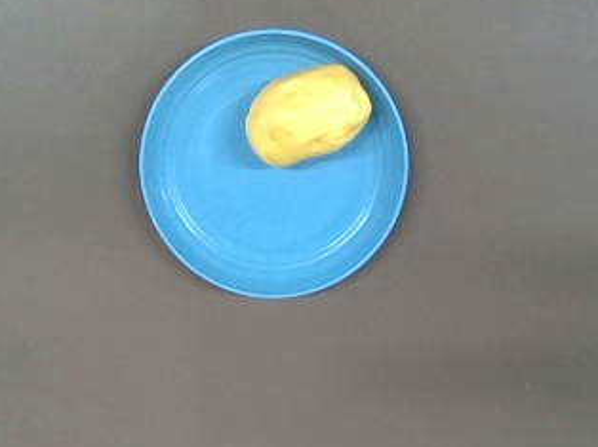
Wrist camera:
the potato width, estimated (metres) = 0.059
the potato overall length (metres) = 0.090
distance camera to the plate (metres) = 0.568
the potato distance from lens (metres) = 0.506
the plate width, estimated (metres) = 0.201
